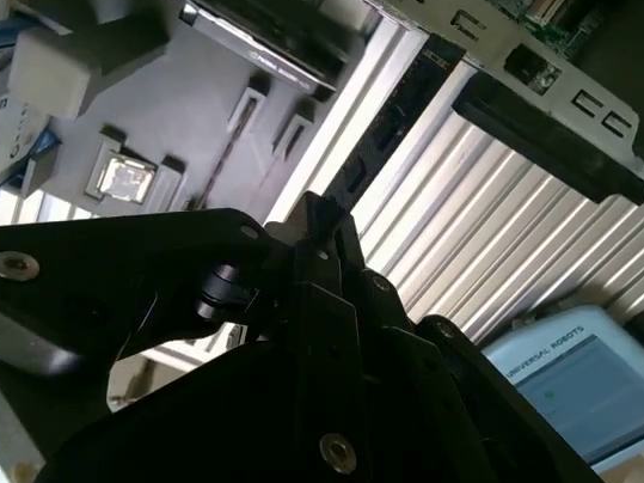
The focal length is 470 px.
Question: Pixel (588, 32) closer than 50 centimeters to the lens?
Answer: yes

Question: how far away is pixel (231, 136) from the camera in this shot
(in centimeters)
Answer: Its depth is about 33.9 centimeters.

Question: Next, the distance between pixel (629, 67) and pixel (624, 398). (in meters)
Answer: Straight line: 0.334 meters.

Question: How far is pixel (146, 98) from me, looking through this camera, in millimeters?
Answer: Estimated at 324 millimeters.

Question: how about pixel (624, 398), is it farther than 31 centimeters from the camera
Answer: yes

